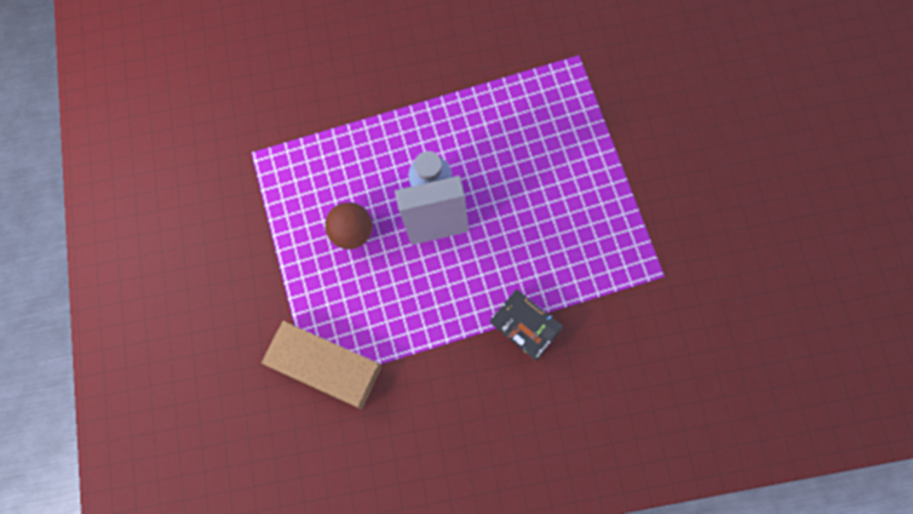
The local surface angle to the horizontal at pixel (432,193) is 1 deg.
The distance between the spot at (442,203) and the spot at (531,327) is 17.8 centimeters.
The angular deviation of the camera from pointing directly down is 16 deg.
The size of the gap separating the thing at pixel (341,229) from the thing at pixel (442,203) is 3.9 centimeters.
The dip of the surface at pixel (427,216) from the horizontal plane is 90 deg.
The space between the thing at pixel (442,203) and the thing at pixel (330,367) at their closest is 14.7 centimeters.
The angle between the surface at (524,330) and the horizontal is 0 deg.
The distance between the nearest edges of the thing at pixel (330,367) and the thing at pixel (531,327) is 13.6 centimeters.
